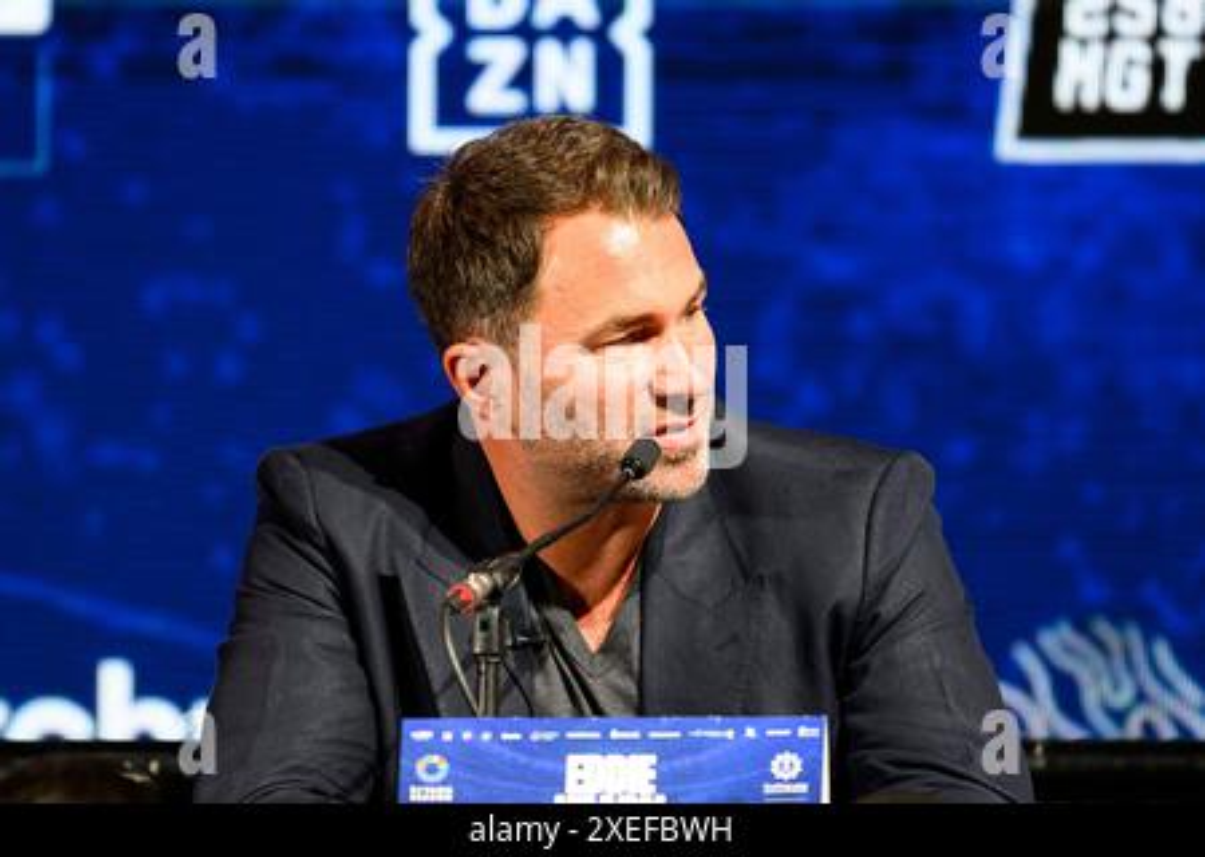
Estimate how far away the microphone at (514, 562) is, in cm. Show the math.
Edges: (451, 609), (659, 445)
True size across the view ~ 23.2 cm
Size in pixels = sqrt((659 - 451)**2 + (609 - 445)**2) = 265 px
Focal length ~ 4770 px
Distance = focal length * true size / size in pixels = 4770 * 23.2 / 265 = 417.6 cm
